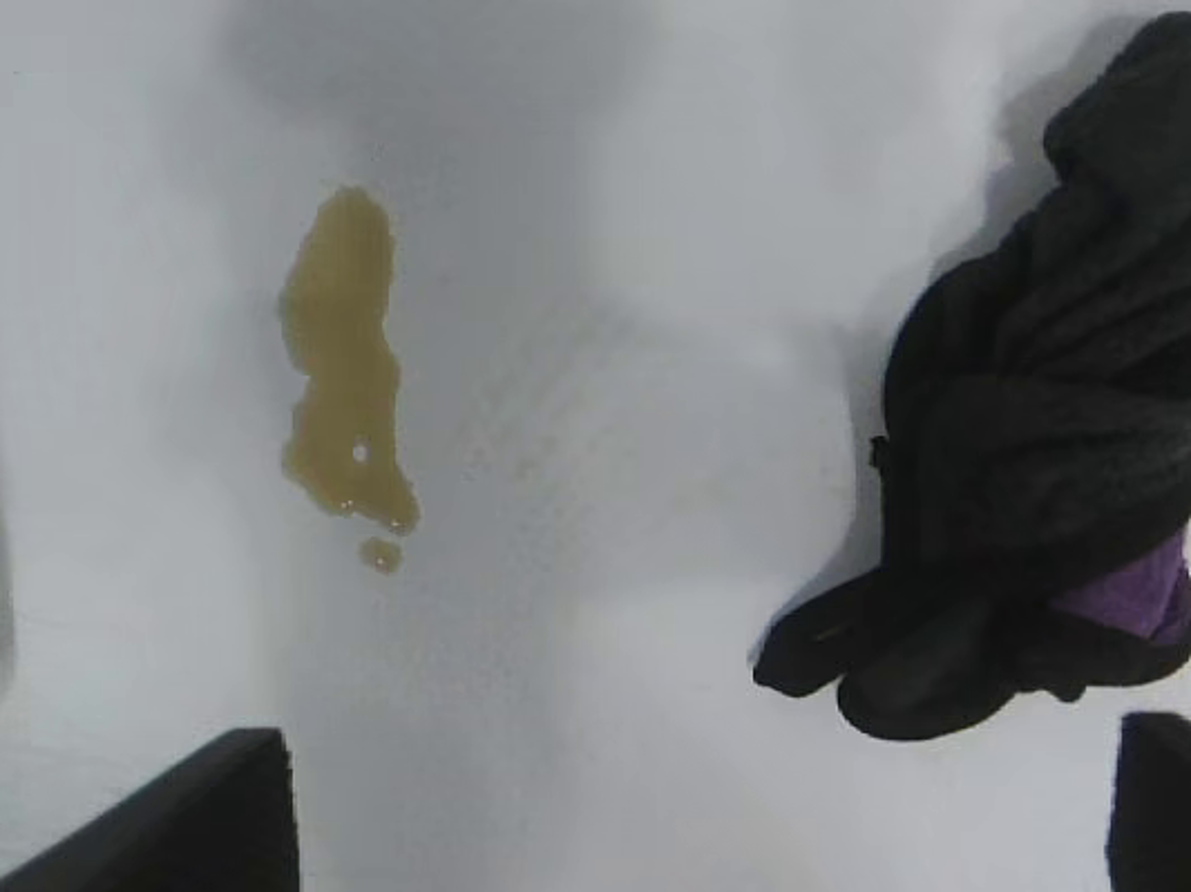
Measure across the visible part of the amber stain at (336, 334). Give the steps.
Actual size ≈ 7.6 cm
Opposite edges: (324, 201), (353, 515)
Size in pixels = √((353 - 324)² + (515 - 201)²) = 315 px
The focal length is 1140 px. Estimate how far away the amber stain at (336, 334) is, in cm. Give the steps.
Distance from the camera = focal length · actual size / size in pixels = 1140 · 7.6 / 315 = 27.5 cm
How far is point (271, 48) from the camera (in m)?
0.276
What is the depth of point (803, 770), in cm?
25.8
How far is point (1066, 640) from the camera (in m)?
0.201
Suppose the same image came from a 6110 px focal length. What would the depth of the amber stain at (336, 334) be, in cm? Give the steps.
Distance from the camera = focal length · actual size / size in pixels = 6110 · 7.6 / 315 = 147.4 cm
